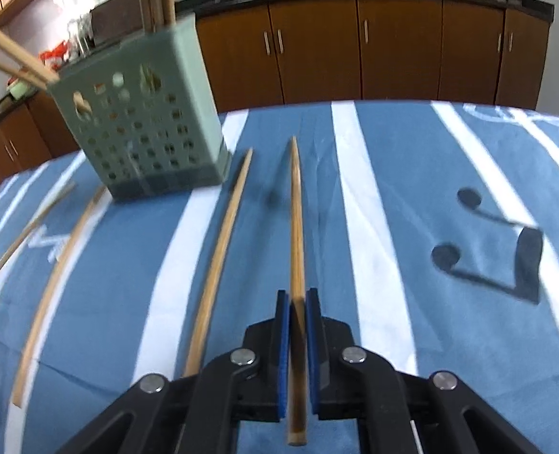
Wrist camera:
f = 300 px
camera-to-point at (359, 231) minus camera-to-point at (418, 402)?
13.9 cm

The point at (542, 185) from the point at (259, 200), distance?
27.3 cm

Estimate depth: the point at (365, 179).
23.4 cm

